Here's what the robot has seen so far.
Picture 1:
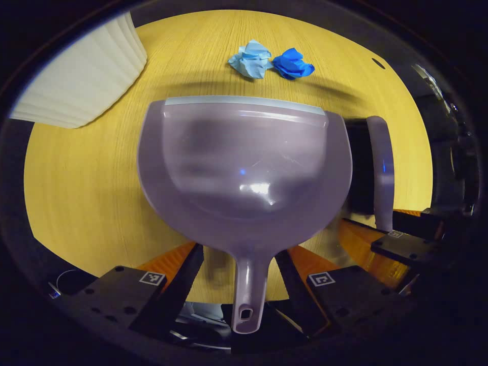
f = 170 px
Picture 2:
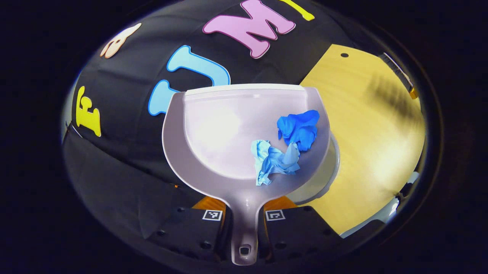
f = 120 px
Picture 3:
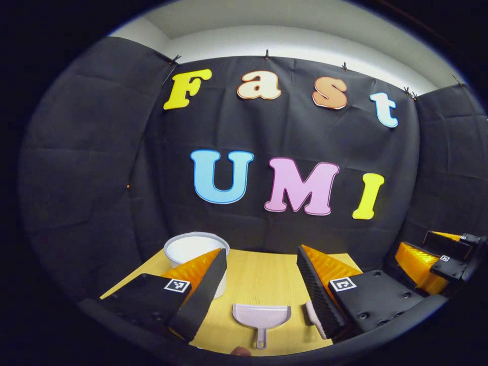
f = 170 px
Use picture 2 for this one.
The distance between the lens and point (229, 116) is fifteen centimetres.
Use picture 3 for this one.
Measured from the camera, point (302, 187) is fifty-six centimetres away.
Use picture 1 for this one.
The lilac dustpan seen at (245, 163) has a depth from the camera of sixteen centimetres.
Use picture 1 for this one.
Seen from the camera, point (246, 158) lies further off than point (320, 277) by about eight centimetres.
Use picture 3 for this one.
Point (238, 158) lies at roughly fifty-eight centimetres from the camera.
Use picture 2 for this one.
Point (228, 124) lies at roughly fifteen centimetres from the camera.
